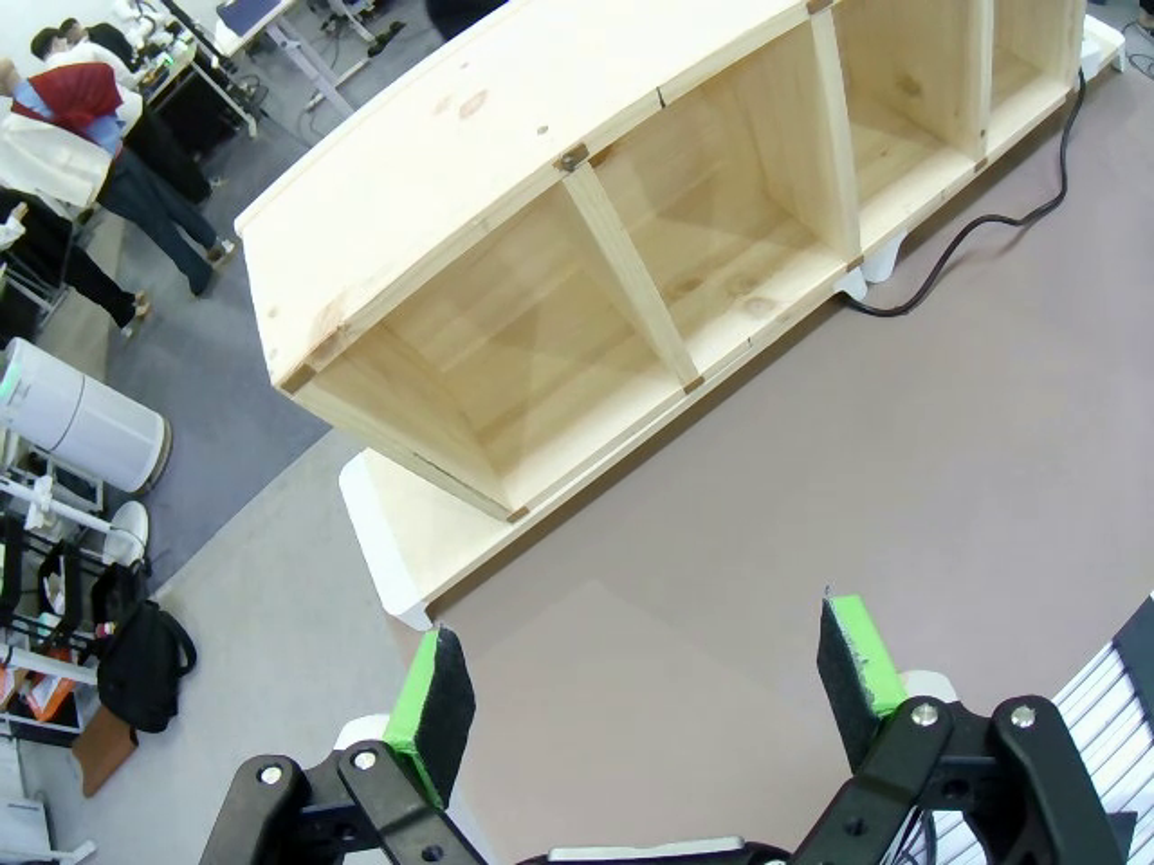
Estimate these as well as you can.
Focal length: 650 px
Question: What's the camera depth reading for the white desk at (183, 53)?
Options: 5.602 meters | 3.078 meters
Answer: 3.078 meters

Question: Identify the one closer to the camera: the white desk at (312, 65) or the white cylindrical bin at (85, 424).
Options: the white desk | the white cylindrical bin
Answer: the white cylindrical bin

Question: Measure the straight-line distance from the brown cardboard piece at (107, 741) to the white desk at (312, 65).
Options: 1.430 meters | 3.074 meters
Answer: 3.074 meters

